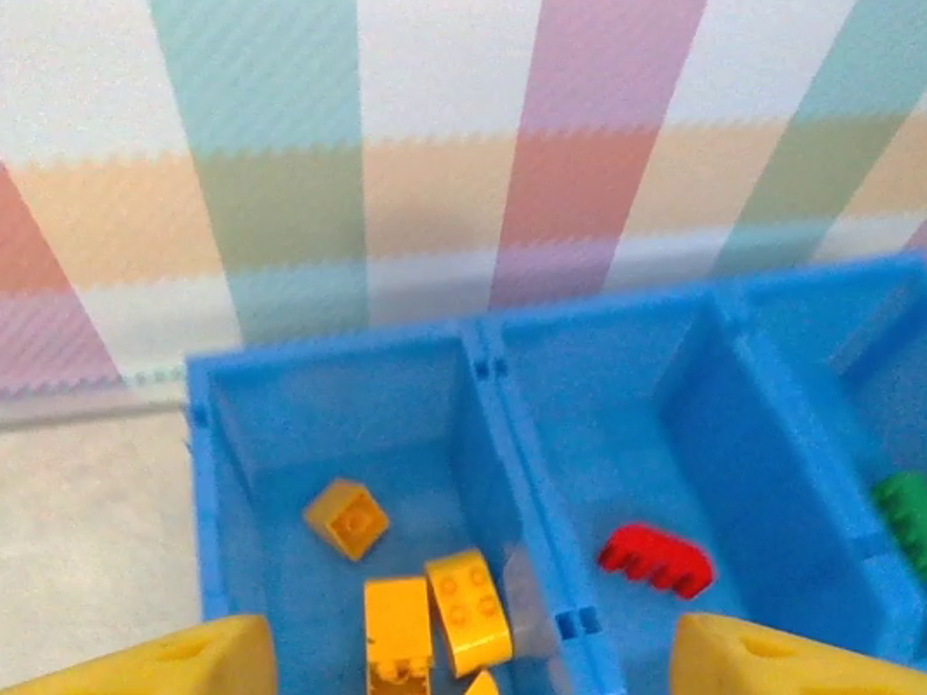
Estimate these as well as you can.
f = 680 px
I'm aiming for the red lego @ (646, 553): left or right from here? Format: JSON
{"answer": "right"}

The red lego @ (646, 553): how far in front of the fingers, along the direction the hand points (metres)? Format: JSON
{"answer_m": 0.24}

Is the fingertip distance to the orange-yellow lego @ (473, 619) shorter than 0.1 meters? Format: JSON
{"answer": false}

